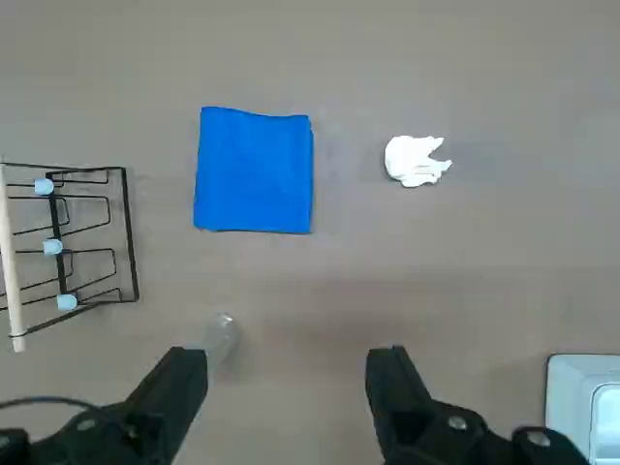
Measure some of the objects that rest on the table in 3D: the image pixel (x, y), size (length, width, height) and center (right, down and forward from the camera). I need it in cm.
blue folded cloth: [255, 171], [18.6, 18.3, 3.5], [-8.6, -9.6, 59.8] cm

